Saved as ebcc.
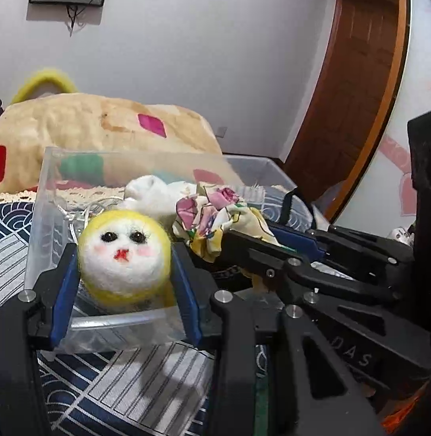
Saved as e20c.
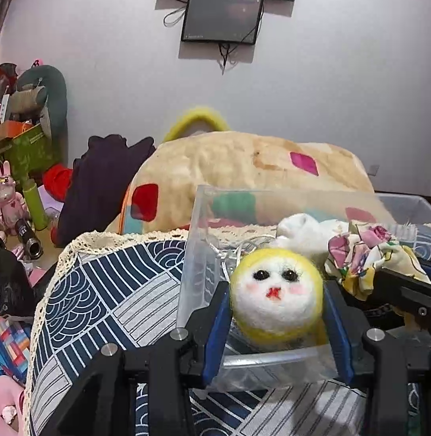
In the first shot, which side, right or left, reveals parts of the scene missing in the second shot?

Right

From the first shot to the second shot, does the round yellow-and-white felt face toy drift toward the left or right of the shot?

Right

